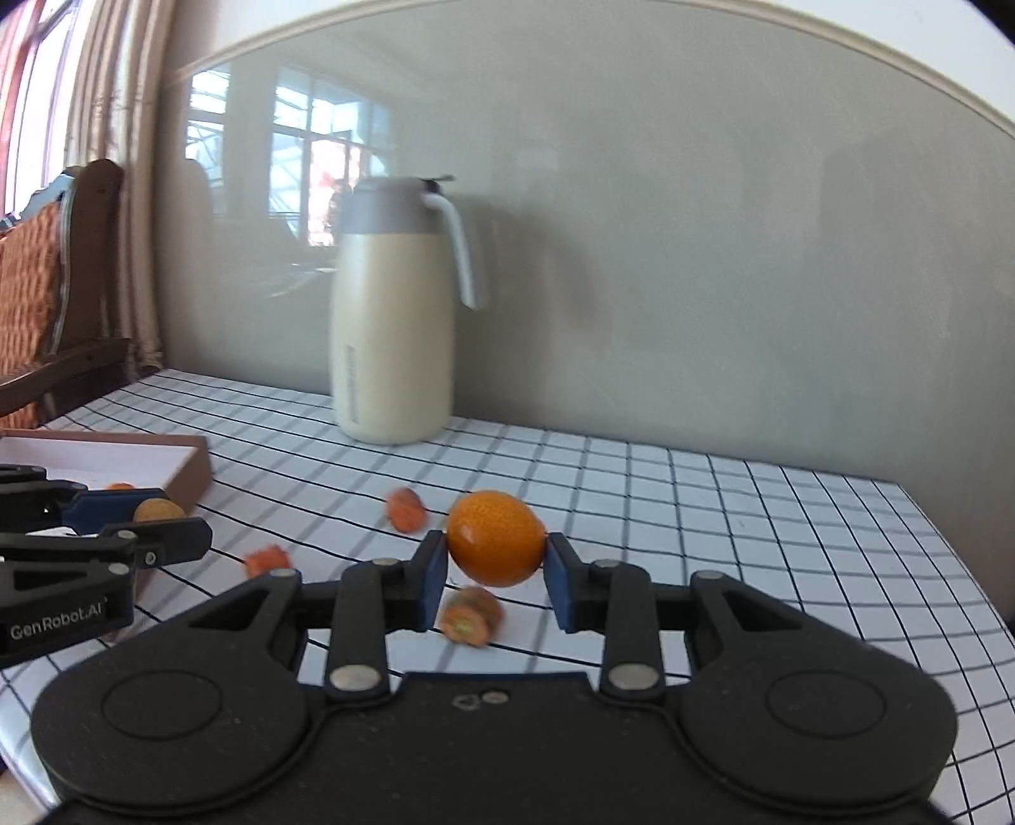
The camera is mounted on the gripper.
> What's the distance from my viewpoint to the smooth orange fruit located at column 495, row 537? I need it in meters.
0.138 m.
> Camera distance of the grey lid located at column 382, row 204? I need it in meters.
0.407 m.
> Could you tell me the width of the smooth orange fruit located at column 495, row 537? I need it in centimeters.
3.3 cm.
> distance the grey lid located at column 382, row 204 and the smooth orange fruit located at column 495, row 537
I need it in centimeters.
38.3 cm.
